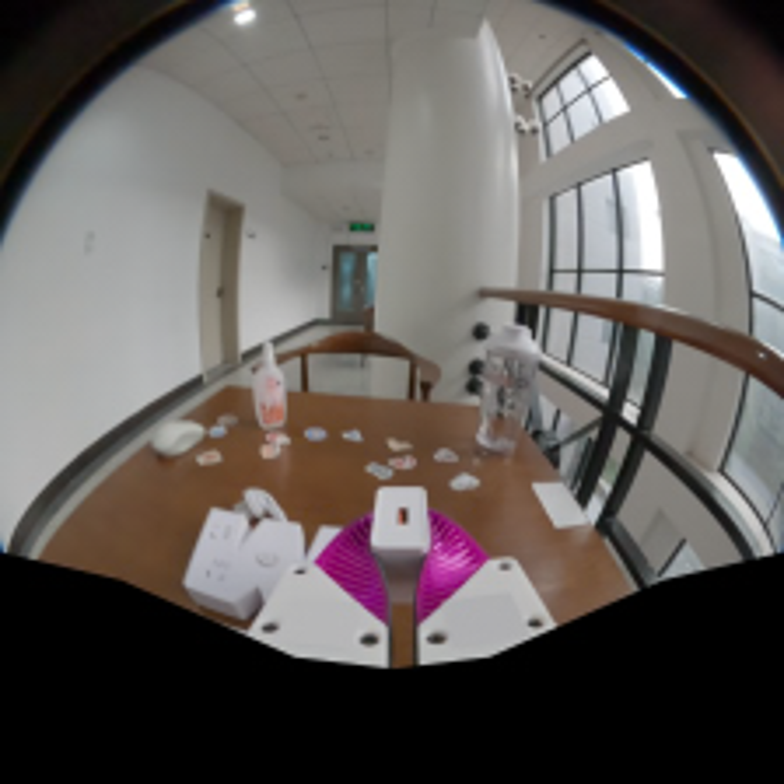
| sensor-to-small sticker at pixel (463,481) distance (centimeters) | 41.2 |
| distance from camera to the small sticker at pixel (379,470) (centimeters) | 42.6 |
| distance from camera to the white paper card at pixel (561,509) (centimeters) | 34.6 |
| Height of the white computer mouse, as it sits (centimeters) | 3.6 |
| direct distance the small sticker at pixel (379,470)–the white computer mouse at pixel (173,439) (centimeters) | 32.8 |
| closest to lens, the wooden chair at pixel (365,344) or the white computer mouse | white computer mouse |
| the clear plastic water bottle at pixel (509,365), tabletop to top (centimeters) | 20.1 |
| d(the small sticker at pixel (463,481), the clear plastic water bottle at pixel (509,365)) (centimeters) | 17.9 |
